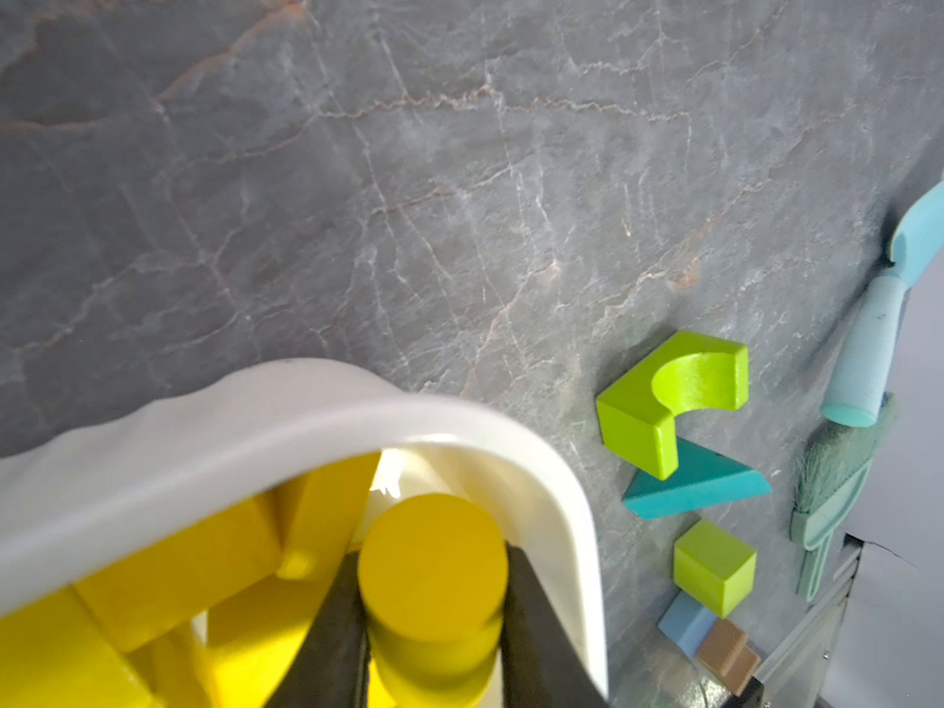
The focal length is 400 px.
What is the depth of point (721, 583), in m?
0.214
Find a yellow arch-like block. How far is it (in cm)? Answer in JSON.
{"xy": [693, 374], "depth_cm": 17.1}
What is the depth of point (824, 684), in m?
0.538
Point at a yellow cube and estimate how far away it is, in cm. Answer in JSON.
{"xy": [713, 566], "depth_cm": 21.9}
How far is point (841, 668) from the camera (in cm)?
51.7
